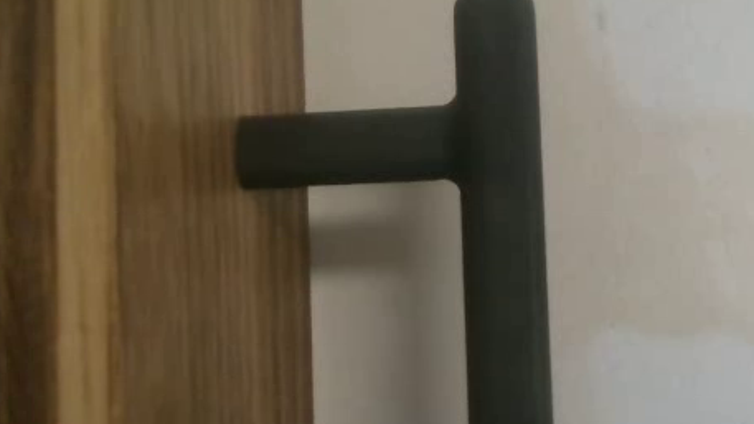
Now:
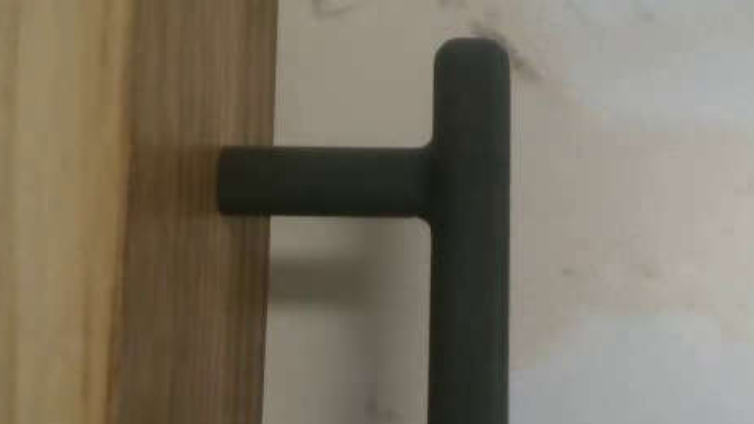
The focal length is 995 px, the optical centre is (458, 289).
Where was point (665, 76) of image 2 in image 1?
out of view
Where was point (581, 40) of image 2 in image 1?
out of view
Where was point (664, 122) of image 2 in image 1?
out of view
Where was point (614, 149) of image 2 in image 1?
out of view
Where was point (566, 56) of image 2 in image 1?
out of view
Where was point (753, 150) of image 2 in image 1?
out of view
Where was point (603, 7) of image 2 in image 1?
out of view
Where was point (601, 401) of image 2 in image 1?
out of view
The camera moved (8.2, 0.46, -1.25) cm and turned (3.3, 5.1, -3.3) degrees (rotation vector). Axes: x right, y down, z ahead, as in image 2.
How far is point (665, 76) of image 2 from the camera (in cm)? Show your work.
Match in image 1: out of view, so can't triangulate
Estimated depth ≈ 26.1 cm
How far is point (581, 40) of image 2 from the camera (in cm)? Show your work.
Match in image 1: out of view, so can't triangulate
Estimated depth ≈ 26.2 cm
